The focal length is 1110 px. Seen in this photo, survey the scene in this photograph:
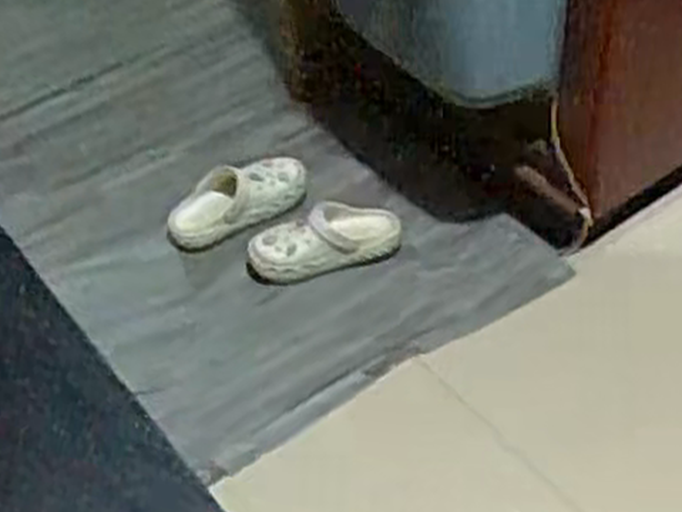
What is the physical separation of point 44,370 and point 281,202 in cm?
131.6

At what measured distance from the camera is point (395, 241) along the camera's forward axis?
1851 millimetres

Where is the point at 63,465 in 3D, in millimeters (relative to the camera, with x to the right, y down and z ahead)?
(-152, 115, 607)

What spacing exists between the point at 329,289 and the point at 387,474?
1.054 ft

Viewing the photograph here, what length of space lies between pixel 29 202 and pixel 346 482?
0.78 m

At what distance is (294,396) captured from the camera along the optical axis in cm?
172.6

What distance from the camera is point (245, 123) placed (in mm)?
2099

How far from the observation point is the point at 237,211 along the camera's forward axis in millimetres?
1939

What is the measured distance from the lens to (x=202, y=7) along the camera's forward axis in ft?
7.69

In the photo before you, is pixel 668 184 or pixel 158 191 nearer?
pixel 668 184

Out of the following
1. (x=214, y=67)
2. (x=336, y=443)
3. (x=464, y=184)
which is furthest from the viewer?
(x=214, y=67)

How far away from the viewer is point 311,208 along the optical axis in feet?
6.18

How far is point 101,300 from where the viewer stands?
1.87 m

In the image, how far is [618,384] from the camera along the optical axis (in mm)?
1897

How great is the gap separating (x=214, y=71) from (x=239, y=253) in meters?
0.54

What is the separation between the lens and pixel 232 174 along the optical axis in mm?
1961

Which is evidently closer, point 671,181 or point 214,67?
point 671,181

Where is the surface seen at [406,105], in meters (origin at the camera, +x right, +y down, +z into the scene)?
(0.112, -0.257, 1.898)

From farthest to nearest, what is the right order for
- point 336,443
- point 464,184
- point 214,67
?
point 214,67 > point 464,184 > point 336,443

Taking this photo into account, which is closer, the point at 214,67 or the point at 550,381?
the point at 550,381

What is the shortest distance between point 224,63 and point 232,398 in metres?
0.82

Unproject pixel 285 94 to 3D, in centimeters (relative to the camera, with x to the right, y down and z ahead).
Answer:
(-10.7, -31.0, 212.3)

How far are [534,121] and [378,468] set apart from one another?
2.083ft
